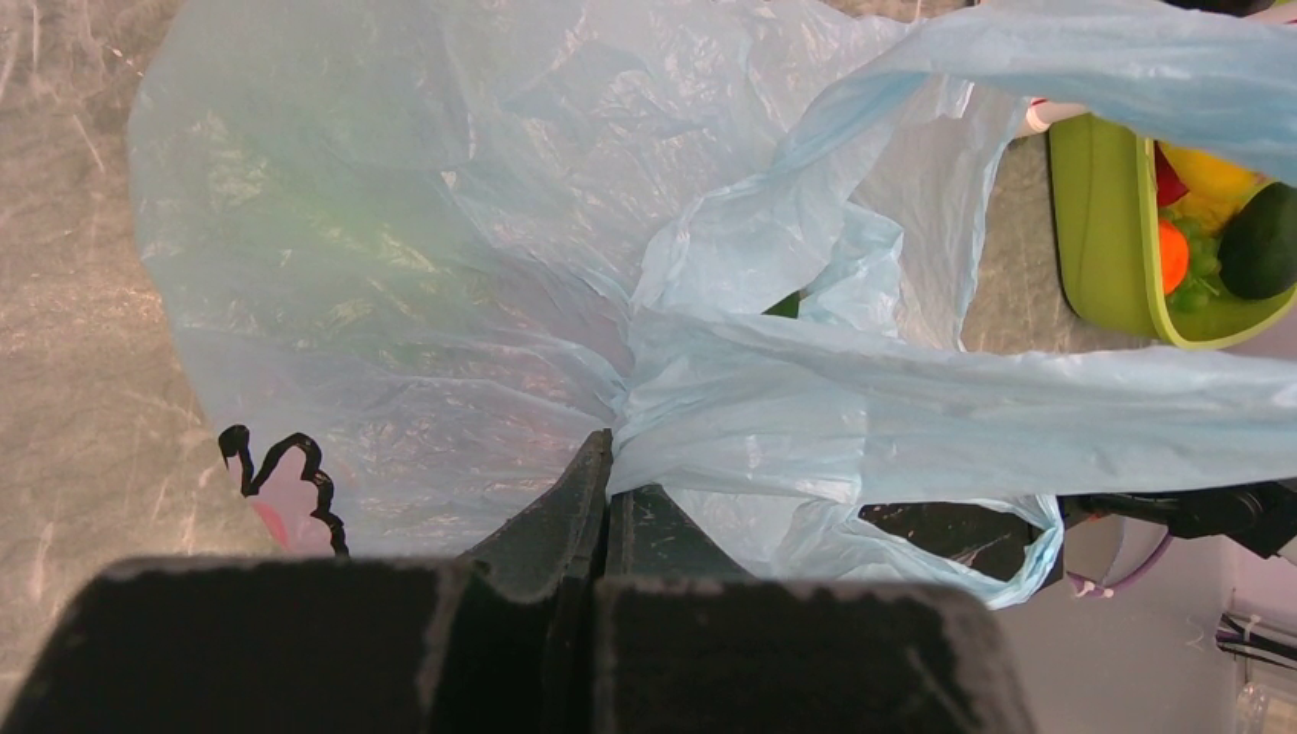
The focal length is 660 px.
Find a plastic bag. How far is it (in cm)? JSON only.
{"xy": [488, 207], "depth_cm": 28.0}
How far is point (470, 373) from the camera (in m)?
0.274
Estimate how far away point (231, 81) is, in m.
0.249
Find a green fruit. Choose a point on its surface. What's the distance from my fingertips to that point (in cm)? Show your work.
Where the fingertips would meet: pixel (619, 448), depth ≈ 14.9 cm
Green fruit: pixel (1257, 236), depth ≈ 55.2 cm
Ahead = object depth − fingertip depth = 55.2 − 14.9 = 40.3 cm
Right of the fingertips ≈ 52.3 cm
Down from the fingertips ≈ -13.2 cm
Total distance = √(ahead² + right² + down²) = √(40.3² + 52.3² + (-13.2)²) = 67.3 cm
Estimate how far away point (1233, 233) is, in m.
0.565
